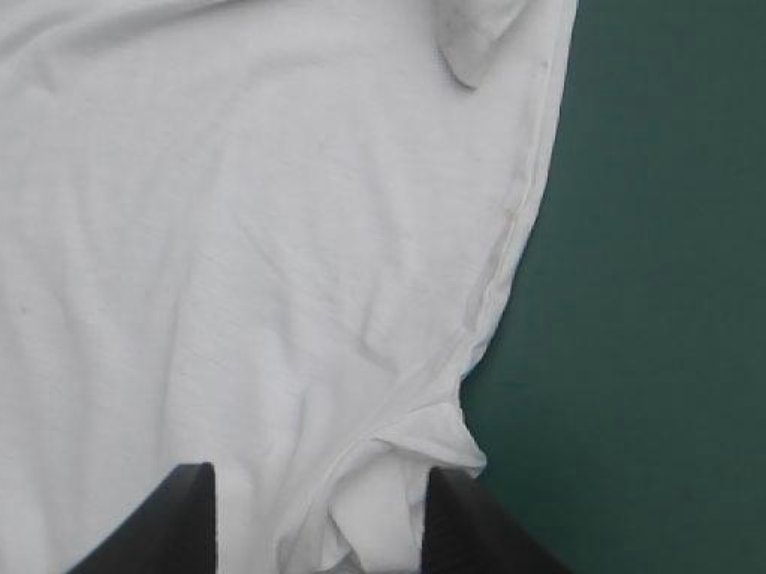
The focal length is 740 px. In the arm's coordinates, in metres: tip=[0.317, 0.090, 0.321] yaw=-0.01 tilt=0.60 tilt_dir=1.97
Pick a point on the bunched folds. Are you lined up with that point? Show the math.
Bunched folds: pixel (395, 516)
Spot straight below the gripper: (444, 485)
Error right in the picture ≈ -0.022 m
Error up in the picture ≈ -0.014 m
Picture right, in the arm's axes = (cos(yaw), sin(yaw)) = (cos(-0.01), sin(-0.01)) = (1.000, -0.010)
Picture up, in the arm's axes = (-sin(yaw), cos(yaw)) = (0.010, 1.000)
Move = error right × picture right + error up × picture up = -0.022 × (1.000, -0.010) + (-0.014) × (0.010, 1.000) = (-0.022, -0.014) m
Target = tip + move = (0.317, 0.090) + (-0.022, -0.014) = (0.295, 0.076) m
Distance to move = √((-0.022)² + (-0.014)²) = 0.026 m
Lined up (within 0.02 m)? 0.026 ≥ 0.02, so no
